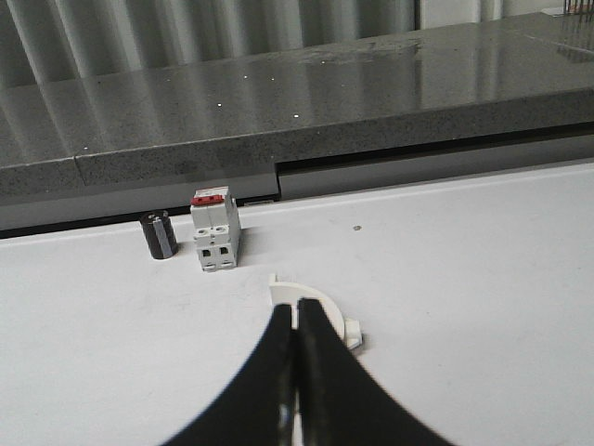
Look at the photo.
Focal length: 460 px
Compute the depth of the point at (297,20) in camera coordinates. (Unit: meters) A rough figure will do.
About 1.07 m.
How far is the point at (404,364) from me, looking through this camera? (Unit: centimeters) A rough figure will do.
The point at (404,364) sits about 33 cm away.
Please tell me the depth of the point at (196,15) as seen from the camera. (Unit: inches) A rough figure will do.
The camera is 42 in from the point at (196,15).
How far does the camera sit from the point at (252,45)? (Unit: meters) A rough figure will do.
Depth: 1.11 m.
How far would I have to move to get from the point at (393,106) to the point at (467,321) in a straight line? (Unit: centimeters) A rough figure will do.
It comes to 29 cm.
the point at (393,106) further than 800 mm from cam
Nope.
